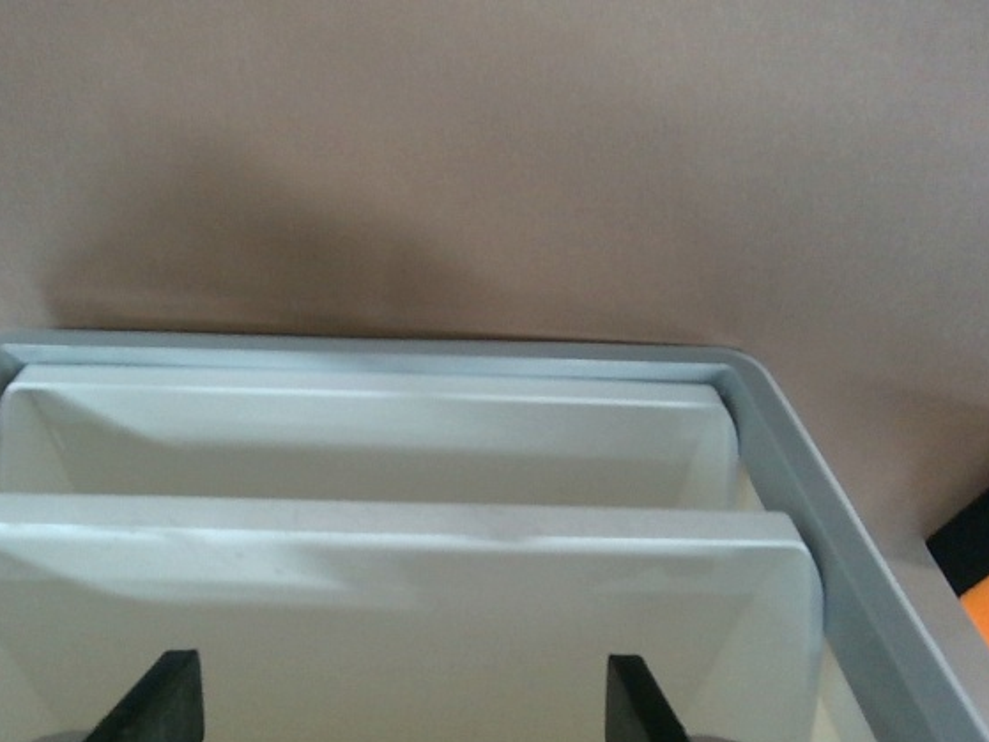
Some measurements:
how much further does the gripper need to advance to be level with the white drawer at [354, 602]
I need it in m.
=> 0.041
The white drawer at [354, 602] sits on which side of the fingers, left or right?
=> left
